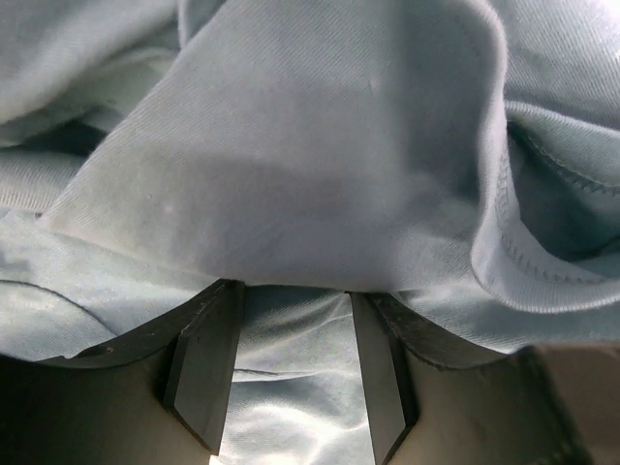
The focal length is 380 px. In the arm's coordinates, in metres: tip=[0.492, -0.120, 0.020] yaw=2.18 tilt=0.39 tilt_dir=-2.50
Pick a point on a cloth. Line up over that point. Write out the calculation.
Cloth: pixel (418, 150)
Where the gripper would land: (297, 279)
Offset right in the picture: about 0.038 m
Offset up in the picture: about 0.055 m
Picture right, in the arm's axes = (cos(yaw), sin(yaw)) = (cos(2.18), sin(2.18)) = (-0.572, 0.820)
Picture up, in the arm's axes = (-sin(yaw), cos(yaw)) = (-0.820, -0.572)
Move = offset right * picture right + offset up * picture up = 0.038 * (-0.572, 0.820) + 0.055 * (-0.820, -0.572) = (-0.067, 0.000) m
Goal = tip + move = (0.492, -0.120) + (-0.067, 0.000) = (0.425, -0.120) m
Distance to move = sqrt((-0.067)^2 + 0.000^2) = 0.067 m
Lined up before moving (within 0.02 m)? 0.067 >= 0.02, so no
